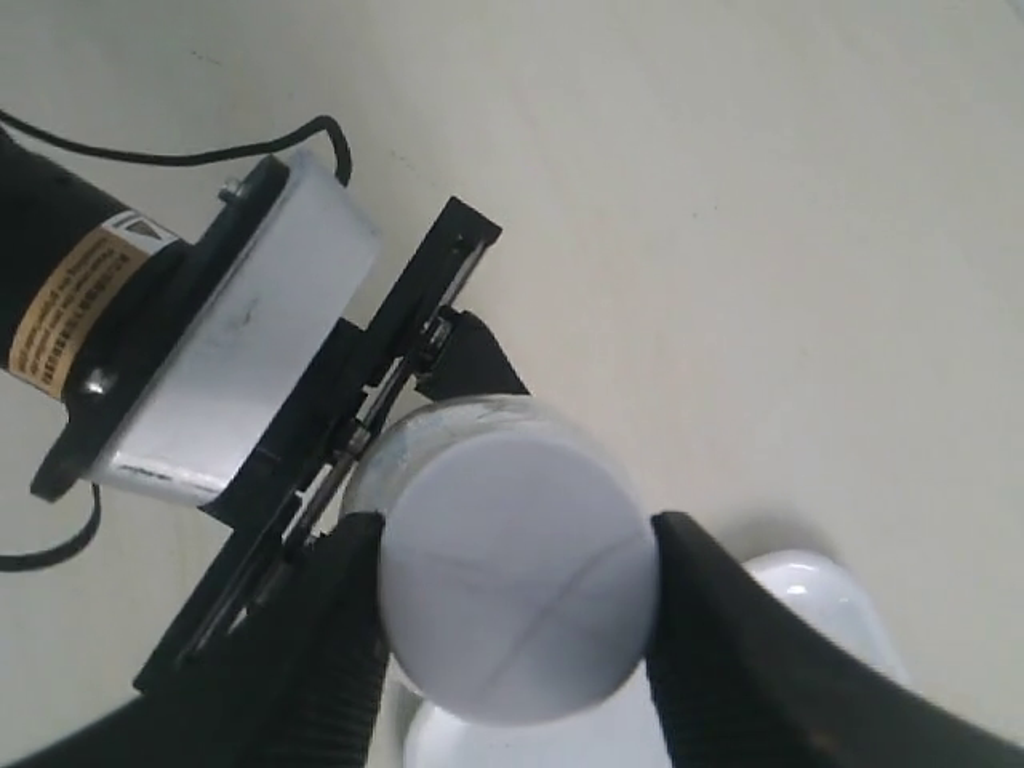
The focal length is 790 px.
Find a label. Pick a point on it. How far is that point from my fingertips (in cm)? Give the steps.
Where the fingertips would meet: pixel (520, 573), depth ≈ 12.0 cm
Label: pixel (80, 288), depth ≈ 19.5 cm
Forward = object depth - fingertip depth = 19.5 - 12.0 = 7.5 cm
Right of the fingertips ≈ -10.7 cm
Down from the fingertips ≈ -4.9 cm
Straight-line distance = √(forward² + right² + down²) = √(7.5² + (-10.7)² + (-4.9)²) = 14.0 cm
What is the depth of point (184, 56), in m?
0.422
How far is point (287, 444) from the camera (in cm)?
19.9
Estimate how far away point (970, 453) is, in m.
0.371
